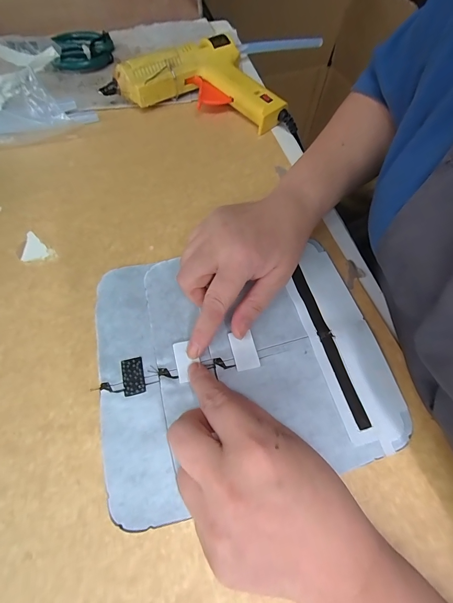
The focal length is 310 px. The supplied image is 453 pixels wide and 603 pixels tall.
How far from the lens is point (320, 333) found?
0.822 ft

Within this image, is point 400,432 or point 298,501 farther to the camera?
point 400,432

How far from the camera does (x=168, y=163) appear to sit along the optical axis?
352 millimetres

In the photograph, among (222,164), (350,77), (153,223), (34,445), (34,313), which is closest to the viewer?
(34,445)

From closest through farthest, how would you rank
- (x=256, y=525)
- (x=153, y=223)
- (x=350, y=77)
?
(x=256, y=525)
(x=153, y=223)
(x=350, y=77)

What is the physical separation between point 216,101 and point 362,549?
0.434 metres

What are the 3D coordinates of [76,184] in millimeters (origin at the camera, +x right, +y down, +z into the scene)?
(-162, -126, 329)

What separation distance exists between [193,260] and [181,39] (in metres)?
0.462

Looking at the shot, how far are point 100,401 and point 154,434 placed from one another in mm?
48

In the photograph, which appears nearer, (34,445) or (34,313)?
(34,445)

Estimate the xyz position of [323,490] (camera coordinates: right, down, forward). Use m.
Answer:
(0.052, 0.101, 0.162)

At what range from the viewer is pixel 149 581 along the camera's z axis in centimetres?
18.1

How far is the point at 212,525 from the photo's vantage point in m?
0.155

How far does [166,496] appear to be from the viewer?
20.0cm

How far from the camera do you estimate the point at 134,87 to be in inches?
13.99

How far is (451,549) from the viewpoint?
0.623 feet

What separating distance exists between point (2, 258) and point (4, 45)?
25.6 centimetres

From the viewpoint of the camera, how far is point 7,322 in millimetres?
256

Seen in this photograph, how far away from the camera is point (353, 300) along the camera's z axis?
10.58 inches

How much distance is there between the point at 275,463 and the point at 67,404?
0.160 meters

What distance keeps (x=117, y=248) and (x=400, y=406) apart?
27.5 cm

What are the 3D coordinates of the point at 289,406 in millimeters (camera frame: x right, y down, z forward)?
(46, 77, 224)

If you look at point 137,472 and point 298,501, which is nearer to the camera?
point 298,501
